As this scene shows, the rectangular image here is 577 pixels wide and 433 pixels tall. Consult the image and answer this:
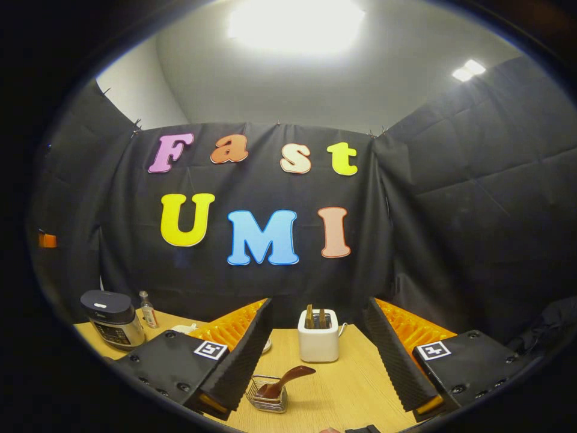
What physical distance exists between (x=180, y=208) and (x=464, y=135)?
1.54m

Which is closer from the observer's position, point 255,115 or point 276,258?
point 276,258

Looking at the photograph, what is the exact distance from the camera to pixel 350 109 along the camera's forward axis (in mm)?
2146

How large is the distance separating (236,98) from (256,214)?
2.73m

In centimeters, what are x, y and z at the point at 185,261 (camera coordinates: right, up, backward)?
(-56.2, -26.2, -90.7)

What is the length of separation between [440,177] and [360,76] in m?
1.75

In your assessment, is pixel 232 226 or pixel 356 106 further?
pixel 356 106

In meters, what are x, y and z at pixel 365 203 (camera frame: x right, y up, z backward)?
(0.476, 0.093, -1.134)

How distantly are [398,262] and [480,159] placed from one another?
769 millimetres

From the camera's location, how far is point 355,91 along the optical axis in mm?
1780

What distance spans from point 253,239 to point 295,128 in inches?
37.77

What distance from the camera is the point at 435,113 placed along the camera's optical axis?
28.39 inches

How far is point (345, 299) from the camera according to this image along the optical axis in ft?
3.18

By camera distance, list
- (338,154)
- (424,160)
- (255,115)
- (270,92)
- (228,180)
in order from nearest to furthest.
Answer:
(424,160)
(228,180)
(338,154)
(270,92)
(255,115)

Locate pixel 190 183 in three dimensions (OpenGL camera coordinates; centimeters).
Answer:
(-59.9, 22.3, -104.3)

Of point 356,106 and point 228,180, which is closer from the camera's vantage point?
point 228,180

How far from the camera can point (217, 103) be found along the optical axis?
2703mm

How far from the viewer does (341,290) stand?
3.223ft

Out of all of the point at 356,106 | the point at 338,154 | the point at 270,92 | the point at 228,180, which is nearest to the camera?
the point at 228,180

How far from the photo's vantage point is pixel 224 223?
100.8 centimetres

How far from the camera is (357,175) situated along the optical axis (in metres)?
1.22

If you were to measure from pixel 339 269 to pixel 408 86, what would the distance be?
7.535ft

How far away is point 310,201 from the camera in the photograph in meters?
1.12
